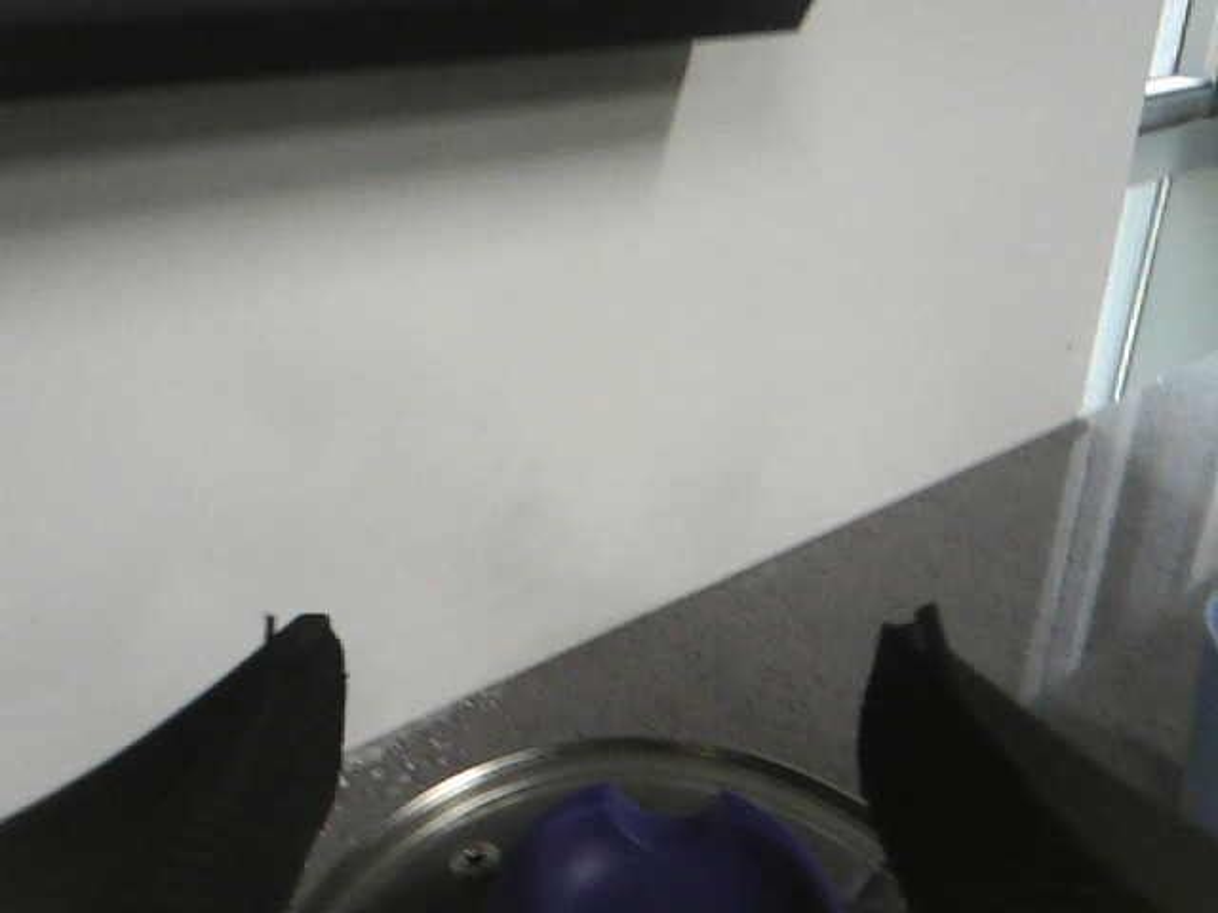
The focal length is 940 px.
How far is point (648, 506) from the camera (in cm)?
49.1
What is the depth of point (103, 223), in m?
0.301
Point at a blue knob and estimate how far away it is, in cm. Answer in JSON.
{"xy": [676, 866], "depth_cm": 17.6}
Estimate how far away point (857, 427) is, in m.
0.566
